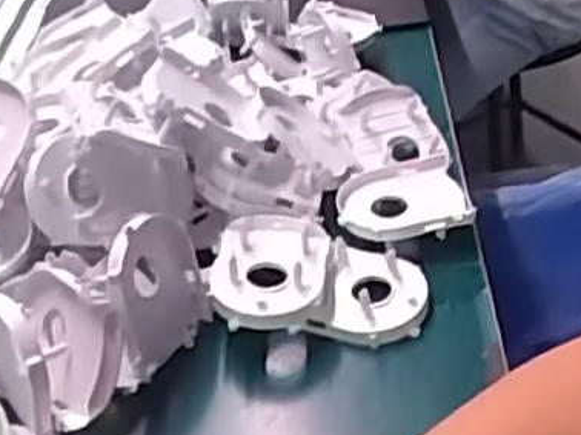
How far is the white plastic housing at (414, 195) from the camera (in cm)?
63.7
